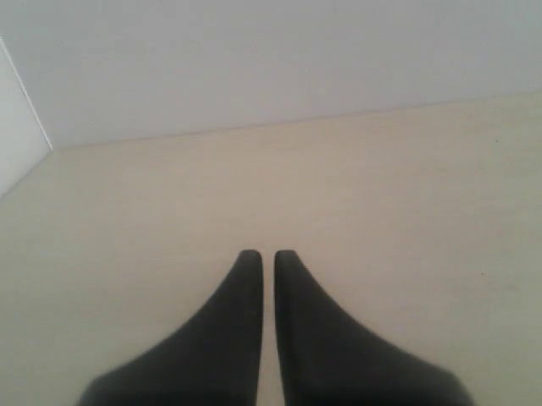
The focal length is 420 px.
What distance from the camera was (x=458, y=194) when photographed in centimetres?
45.7

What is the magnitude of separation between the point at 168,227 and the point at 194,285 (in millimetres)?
104

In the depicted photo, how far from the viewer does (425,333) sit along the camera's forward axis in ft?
1.03

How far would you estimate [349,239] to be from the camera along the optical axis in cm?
41.6

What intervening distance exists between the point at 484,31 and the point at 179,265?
52.1cm

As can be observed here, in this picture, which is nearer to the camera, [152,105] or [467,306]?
[467,306]

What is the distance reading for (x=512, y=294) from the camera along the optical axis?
1.095 feet

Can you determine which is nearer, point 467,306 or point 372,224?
point 467,306

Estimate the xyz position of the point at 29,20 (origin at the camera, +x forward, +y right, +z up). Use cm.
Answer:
(55.2, -31.5, 21.5)

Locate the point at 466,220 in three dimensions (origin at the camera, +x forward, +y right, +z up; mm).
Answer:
(418, 196, -36)

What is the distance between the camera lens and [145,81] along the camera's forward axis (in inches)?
23.97

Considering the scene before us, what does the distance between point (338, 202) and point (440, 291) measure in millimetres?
156

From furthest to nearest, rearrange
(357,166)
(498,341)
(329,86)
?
1. (329,86)
2. (357,166)
3. (498,341)

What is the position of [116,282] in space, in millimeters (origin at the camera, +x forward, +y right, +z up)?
(402, -146, -95)

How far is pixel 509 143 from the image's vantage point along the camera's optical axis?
53.6cm

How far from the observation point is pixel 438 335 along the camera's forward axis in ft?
1.02

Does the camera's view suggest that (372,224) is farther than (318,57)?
No

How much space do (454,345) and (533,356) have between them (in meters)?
0.05

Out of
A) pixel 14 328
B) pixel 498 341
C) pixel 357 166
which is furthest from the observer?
pixel 357 166

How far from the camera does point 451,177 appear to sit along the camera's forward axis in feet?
1.60

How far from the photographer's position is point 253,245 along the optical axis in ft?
1.40

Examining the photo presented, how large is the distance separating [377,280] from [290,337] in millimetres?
310

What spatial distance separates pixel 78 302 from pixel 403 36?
52.5 cm
